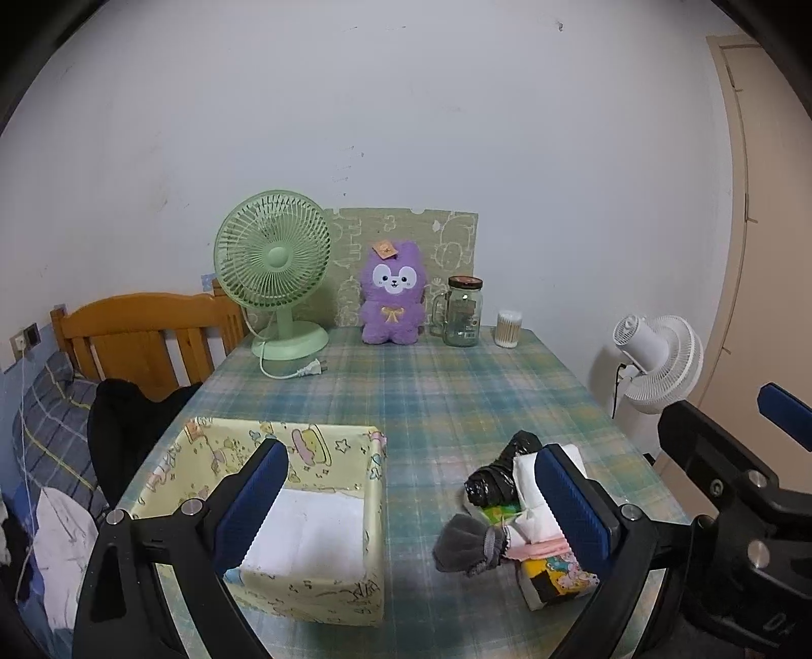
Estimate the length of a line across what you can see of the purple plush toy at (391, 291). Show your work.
Physical size ≈ 12.4 cm
Edges: (363, 291), (422, 293)
Apparent size = √((422 − 363)² + (293 − 291)²) = 59 px
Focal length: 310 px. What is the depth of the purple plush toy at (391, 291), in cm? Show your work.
Distance = focal length × physical size ÷ apparent size = 310 × 12.4 ÷ 59 = 65.2 cm
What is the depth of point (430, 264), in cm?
69.5
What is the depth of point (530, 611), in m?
0.186
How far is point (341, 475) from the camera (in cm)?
28.1
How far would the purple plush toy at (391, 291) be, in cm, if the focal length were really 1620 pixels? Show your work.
Distance = focal length × physical size ÷ apparent size = 1620 × 12.4 ÷ 59 = 340.5 cm
